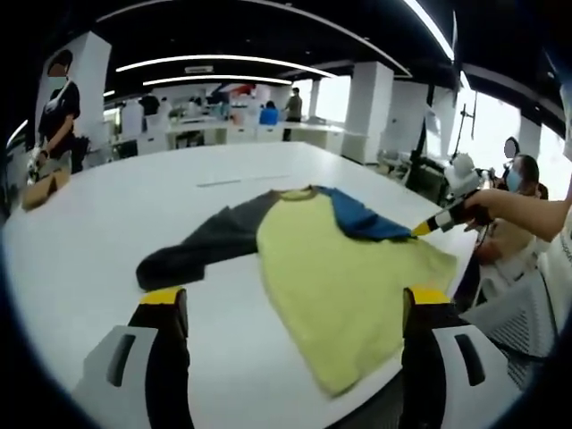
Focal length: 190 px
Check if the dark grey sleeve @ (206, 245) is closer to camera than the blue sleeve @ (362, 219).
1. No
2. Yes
2.
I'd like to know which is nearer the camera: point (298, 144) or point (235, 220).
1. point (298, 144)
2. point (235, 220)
2.
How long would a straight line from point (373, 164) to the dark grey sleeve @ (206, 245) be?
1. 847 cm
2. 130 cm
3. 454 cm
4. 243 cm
3.
